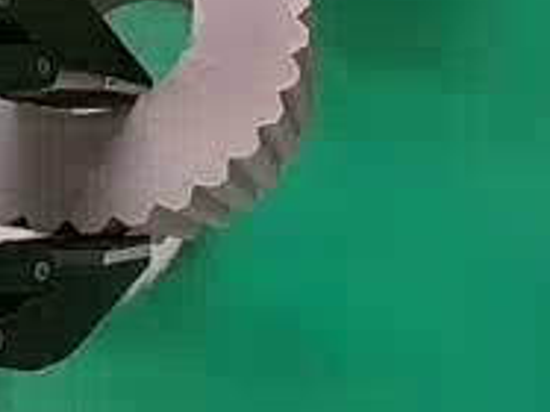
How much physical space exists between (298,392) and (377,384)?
0.176ft

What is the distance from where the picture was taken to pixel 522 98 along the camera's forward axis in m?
0.49

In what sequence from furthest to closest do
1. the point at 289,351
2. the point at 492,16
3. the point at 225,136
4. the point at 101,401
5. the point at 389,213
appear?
the point at 492,16, the point at 389,213, the point at 289,351, the point at 101,401, the point at 225,136

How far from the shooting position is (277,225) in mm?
423

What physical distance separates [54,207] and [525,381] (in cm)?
39.4

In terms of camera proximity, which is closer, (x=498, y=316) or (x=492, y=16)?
(x=498, y=316)

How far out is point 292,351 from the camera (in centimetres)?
41.0

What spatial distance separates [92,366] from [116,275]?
0.26 m

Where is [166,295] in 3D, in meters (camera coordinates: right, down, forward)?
(-0.061, 0.052, 0.399)

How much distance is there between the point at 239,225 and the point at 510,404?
0.23m

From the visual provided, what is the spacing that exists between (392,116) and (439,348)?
0.557 feet

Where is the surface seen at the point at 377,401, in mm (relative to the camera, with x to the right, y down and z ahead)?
(68, 128, 418)

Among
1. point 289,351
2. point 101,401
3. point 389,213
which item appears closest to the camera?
point 101,401

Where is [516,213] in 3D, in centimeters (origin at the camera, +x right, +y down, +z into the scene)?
(18.7, 0.6, 47.1)

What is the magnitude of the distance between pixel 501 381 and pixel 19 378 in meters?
0.30

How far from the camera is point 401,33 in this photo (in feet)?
1.55

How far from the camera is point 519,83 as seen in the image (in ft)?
1.62

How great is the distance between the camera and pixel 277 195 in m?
0.43

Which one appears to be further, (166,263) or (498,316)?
(498,316)

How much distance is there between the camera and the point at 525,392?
0.45m

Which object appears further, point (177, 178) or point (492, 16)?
point (492, 16)

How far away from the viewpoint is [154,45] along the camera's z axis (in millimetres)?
423

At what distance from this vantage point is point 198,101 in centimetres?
15.0
